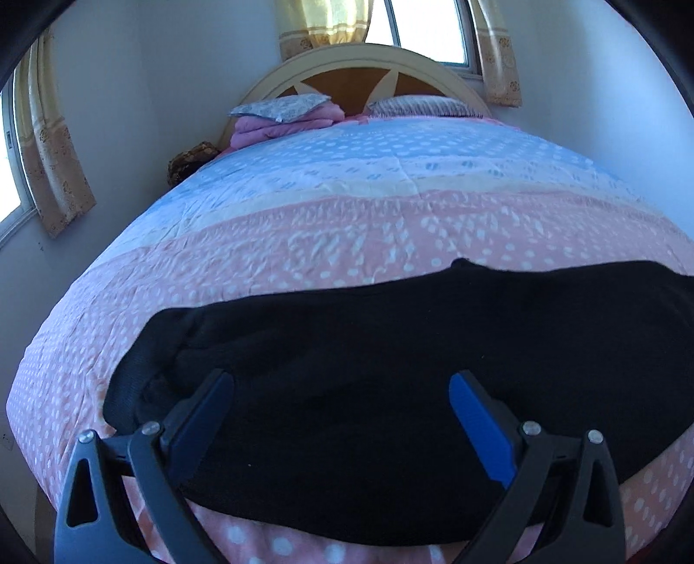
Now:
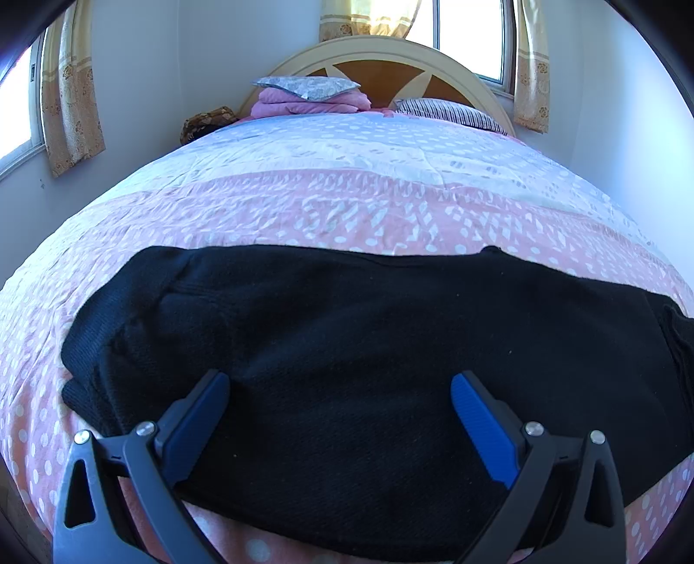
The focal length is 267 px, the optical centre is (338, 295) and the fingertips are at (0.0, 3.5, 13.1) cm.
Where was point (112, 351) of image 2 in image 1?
[142, 402]
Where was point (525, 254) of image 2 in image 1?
[499, 254]
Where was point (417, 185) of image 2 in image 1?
[392, 201]
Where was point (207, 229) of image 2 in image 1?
[207, 283]
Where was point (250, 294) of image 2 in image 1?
[249, 341]
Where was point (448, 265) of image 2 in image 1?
[420, 286]
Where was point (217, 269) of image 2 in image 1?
[220, 323]
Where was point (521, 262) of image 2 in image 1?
[488, 271]
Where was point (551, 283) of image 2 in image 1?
[521, 284]
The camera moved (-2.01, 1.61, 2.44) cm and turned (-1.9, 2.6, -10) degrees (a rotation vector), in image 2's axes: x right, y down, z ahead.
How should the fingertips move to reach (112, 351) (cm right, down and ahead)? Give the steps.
Same point in image 1: (142, 402)
Lens distortion: too large to triangulate
Depth ≈ 11.3 cm
Right of the camera ≈ -13.5 cm
Down from the camera ≈ 3.3 cm
Offset = (right, down, depth) − fingertips = (-13.5, 3.3, 11.3) − (0.0, 3.5, 13.1) = (-13.5, -0.2, -1.8) cm
Between the fingers? no
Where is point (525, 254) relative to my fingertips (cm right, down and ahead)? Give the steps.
Same point in image 1: (499, 254)
Lens distortion: too large to triangulate
Depth ≈ 18.6 cm
Right of the camera ≈ 16.0 cm
Down from the camera ≈ -3.6 cm
Offset = (right, down, depth) − fingertips = (16.0, -3.6, 18.6) − (0.0, 3.5, 13.1) = (16.0, -7.1, 5.5) cm
Between the fingers? no
